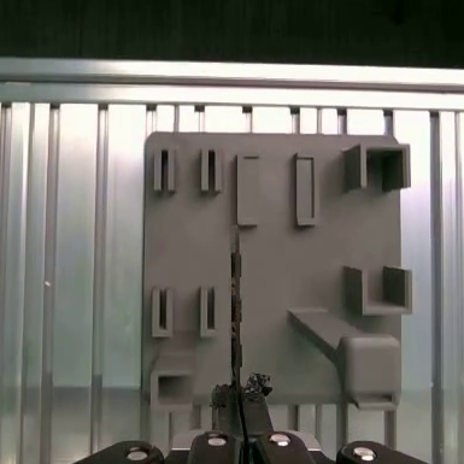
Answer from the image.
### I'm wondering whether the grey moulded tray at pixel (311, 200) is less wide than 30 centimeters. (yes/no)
yes

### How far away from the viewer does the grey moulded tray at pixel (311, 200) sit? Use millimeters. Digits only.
378

